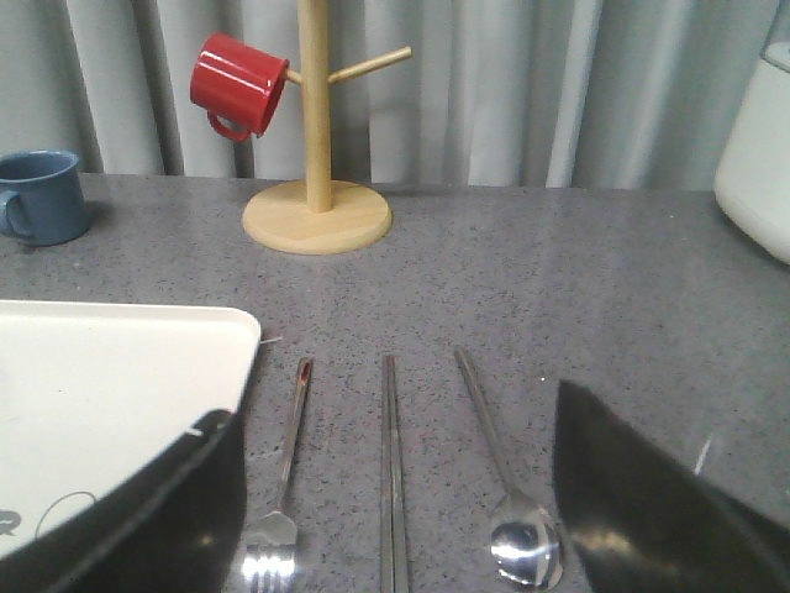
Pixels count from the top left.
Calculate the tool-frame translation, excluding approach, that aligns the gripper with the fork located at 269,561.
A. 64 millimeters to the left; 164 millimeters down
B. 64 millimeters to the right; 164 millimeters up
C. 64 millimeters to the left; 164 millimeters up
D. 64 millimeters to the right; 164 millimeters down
A. 64 millimeters to the left; 164 millimeters down
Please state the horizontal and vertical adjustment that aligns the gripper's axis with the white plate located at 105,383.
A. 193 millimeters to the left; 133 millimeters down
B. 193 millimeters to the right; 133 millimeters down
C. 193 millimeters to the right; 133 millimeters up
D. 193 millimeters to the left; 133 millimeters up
A. 193 millimeters to the left; 133 millimeters down
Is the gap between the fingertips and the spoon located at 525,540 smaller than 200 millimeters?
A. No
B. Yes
A. No
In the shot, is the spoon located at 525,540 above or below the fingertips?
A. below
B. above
A. below
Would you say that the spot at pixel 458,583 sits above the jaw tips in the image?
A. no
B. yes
A. no
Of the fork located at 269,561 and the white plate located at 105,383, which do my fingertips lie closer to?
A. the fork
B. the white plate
A. the fork
